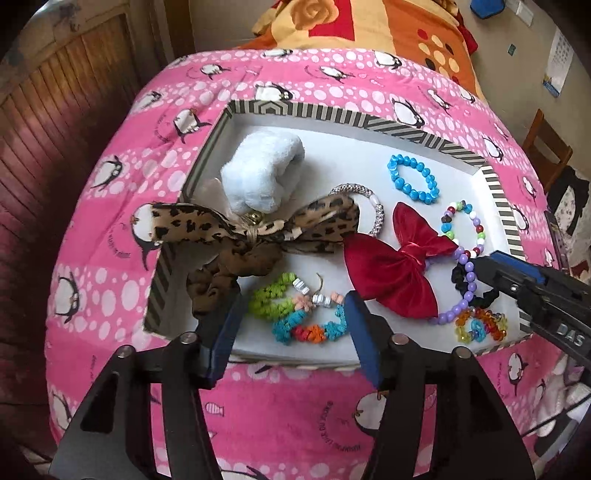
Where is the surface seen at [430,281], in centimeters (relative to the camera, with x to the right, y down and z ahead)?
(12.0, 3.4, 17.0)

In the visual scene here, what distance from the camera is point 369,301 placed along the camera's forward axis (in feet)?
0.524

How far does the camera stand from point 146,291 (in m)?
0.151

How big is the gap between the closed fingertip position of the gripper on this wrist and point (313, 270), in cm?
4.4

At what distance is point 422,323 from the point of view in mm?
154

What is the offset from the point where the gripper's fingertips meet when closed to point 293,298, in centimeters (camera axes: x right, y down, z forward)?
(0.1, 0.2, 1.5)

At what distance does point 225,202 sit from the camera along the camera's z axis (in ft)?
0.557

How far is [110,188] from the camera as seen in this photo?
0.587 feet

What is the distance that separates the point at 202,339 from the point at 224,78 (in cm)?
34.3

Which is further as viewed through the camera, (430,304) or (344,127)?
(344,127)

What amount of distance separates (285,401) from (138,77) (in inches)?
25.88

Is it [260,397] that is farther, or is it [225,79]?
[225,79]

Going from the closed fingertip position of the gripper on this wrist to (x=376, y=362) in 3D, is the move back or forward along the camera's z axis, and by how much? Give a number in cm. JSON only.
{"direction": "back", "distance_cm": 6.2}

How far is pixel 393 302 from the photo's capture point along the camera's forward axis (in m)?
0.142

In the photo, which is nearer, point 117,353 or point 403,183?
point 117,353

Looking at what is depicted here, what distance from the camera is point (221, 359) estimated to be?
0.248 feet

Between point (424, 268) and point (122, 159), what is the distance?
12.59 inches

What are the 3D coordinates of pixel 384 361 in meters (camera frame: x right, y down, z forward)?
(0.032, 0.042, 0.068)

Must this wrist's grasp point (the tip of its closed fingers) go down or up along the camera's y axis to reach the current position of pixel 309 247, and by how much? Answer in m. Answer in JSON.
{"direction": "up", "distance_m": 0.031}

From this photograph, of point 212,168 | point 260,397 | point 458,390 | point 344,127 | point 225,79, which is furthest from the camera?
point 225,79

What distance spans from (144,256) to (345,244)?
6.31 inches

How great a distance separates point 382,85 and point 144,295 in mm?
405

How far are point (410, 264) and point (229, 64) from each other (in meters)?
0.385

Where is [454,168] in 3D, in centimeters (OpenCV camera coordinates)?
(21.4, -9.7, 23.4)

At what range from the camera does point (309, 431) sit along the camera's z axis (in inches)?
4.68

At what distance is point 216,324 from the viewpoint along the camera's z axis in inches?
3.36

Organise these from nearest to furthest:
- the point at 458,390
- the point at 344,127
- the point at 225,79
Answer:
the point at 458,390 < the point at 344,127 < the point at 225,79
